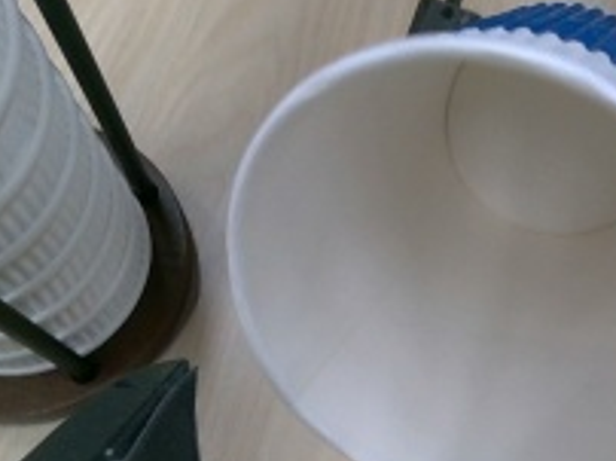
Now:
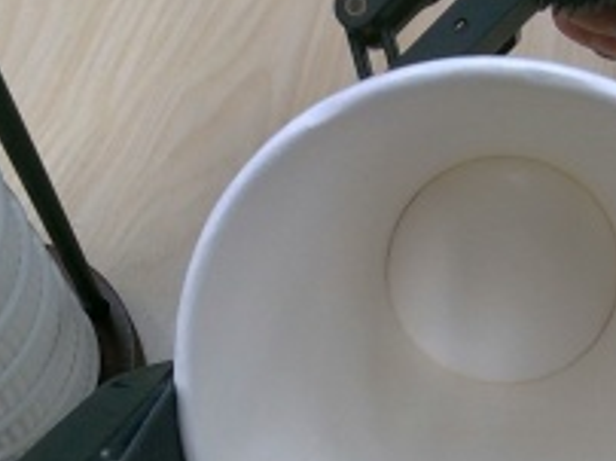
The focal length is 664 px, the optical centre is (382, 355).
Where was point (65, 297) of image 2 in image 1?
[114, 179]
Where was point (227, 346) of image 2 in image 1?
[276, 210]
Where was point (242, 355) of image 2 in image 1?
[291, 220]
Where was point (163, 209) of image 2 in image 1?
[206, 90]
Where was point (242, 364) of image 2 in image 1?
[291, 229]
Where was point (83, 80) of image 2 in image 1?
out of view
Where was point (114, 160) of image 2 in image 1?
[154, 39]
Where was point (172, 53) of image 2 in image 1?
out of view
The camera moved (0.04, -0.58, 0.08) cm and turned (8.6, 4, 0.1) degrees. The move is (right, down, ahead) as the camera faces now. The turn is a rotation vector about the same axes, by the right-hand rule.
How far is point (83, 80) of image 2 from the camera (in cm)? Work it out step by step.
Same point in image 1: out of view, so can't triangulate
Estimated depth ~ 28.8 cm
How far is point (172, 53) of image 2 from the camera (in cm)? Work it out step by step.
Same point in image 1: out of view, so can't triangulate
Estimated depth ~ 30.2 cm
